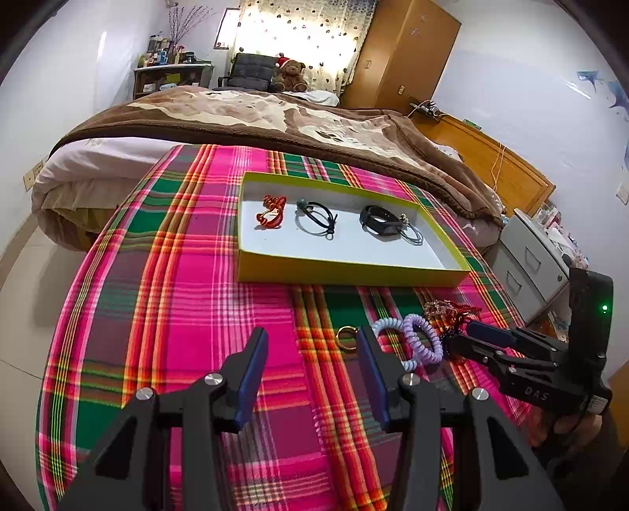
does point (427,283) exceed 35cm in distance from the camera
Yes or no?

no

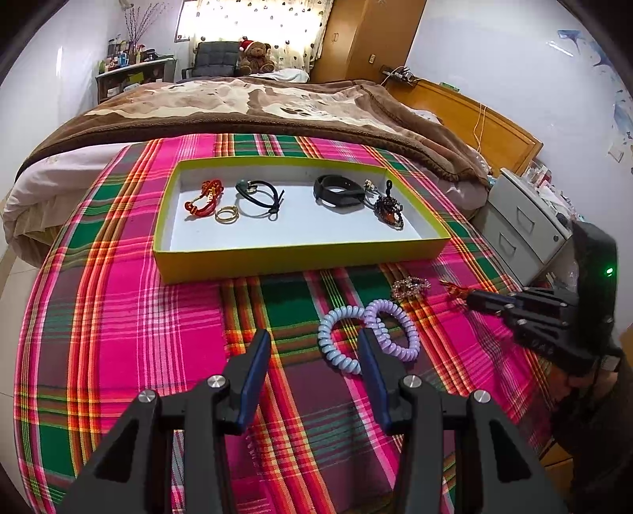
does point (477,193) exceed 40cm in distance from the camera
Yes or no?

yes

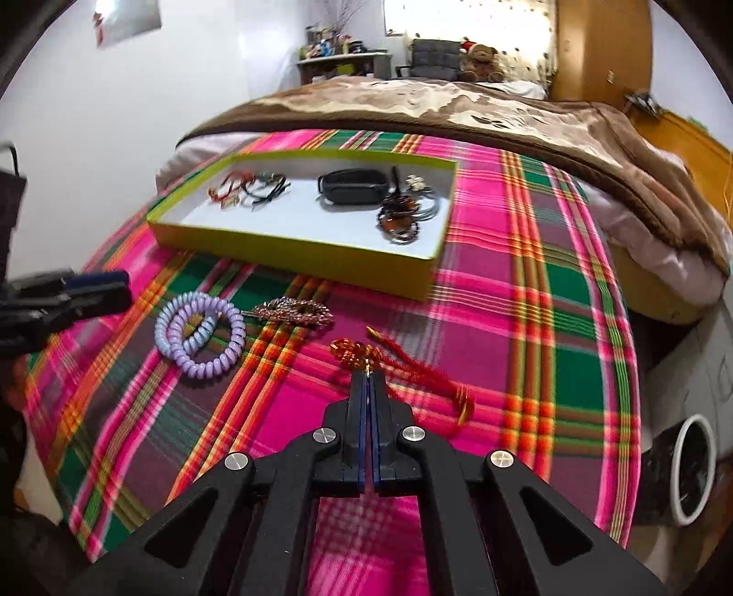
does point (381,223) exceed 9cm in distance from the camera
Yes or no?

yes

